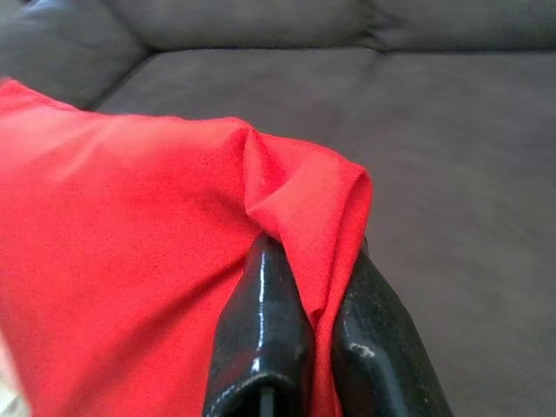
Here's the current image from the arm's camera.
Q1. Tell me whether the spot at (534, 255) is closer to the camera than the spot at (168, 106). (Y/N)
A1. Y

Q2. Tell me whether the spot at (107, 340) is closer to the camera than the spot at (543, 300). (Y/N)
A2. Y

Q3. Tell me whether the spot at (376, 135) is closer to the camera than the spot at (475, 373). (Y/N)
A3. N

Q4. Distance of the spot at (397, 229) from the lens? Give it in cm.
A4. 28.5 centimeters

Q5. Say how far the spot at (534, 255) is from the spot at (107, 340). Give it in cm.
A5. 27.2 centimeters

